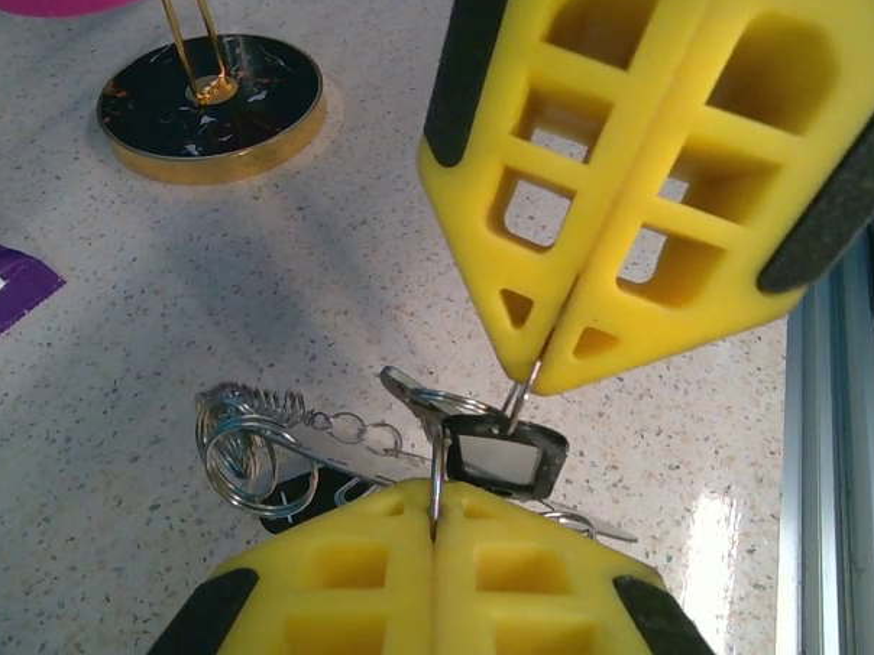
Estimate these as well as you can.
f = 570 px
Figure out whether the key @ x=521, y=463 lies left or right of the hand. My answer: right.
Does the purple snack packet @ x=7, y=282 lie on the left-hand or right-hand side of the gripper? Hmm, left.
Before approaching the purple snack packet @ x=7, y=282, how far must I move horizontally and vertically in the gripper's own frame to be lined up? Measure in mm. Move the gripper 230 mm to the left and 51 mm down.
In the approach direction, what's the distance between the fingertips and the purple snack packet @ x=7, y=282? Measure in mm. 200 mm or so.
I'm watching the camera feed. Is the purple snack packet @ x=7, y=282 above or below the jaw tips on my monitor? The purple snack packet @ x=7, y=282 appears above the jaw tips in the picture.
